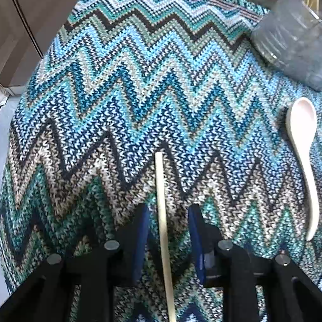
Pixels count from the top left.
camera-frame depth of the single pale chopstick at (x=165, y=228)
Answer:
~12.7 cm.
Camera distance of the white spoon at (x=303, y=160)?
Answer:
~16.5 cm.
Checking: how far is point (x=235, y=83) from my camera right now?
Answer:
~17.0 cm.
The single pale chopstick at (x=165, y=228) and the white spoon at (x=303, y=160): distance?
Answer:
~16.1 cm.
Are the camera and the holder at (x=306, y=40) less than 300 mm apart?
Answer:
Yes.
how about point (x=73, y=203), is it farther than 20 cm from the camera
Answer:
No.
